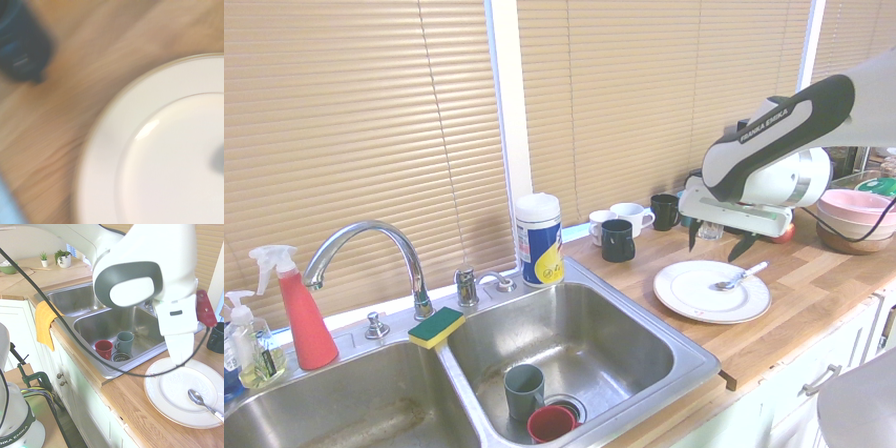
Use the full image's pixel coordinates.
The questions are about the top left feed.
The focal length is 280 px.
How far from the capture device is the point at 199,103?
288mm

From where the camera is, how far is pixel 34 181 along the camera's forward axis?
326 millimetres

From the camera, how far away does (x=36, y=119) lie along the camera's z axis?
14.25 inches

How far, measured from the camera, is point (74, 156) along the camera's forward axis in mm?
321

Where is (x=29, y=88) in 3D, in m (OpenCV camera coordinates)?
(-0.108, -0.031, 0.376)

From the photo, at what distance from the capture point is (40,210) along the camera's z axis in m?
0.312

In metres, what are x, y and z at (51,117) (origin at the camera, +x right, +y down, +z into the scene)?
(-0.074, 0.007, 0.356)

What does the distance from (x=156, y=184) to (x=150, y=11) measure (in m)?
0.218

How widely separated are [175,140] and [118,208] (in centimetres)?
8.8

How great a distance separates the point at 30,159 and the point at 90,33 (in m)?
0.180

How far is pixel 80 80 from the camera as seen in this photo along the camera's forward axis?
1.164ft

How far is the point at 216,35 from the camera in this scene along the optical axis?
12.49 inches

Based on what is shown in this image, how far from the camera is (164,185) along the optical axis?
27.7 centimetres

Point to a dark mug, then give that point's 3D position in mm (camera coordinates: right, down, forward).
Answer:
[12, 41], at (-109, -78, 320)

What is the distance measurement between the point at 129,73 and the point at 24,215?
0.653ft
